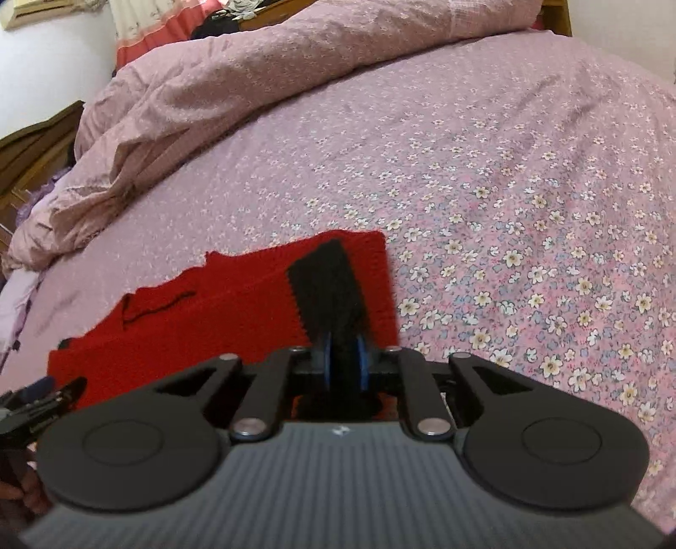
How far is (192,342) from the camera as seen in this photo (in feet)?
0.644

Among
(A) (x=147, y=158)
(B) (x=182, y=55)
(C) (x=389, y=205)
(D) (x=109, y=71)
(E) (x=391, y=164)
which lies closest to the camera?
(C) (x=389, y=205)

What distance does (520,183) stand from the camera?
0.202 m

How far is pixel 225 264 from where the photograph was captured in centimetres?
25.5

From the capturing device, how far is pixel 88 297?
388 millimetres

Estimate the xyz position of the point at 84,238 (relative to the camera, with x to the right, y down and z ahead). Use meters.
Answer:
(-0.614, -0.056, 0.560)

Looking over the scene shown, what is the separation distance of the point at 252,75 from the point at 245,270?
0.446m

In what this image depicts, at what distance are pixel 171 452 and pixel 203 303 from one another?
7.20 inches

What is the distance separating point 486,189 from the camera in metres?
0.213

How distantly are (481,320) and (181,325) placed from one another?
0.661 ft

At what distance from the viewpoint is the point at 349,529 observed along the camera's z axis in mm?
33

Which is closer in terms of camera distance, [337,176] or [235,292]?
[235,292]

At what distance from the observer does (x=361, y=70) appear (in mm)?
524

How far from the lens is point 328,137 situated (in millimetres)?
377

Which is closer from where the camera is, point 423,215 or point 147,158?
point 423,215

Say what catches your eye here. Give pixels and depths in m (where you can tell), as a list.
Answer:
- sweater (211, 321): 0.200 m
- black cuff (328, 287)

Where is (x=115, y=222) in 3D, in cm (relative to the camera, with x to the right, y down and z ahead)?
(-50.4, -8.8, 56.1)

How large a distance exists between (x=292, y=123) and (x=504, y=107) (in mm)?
316
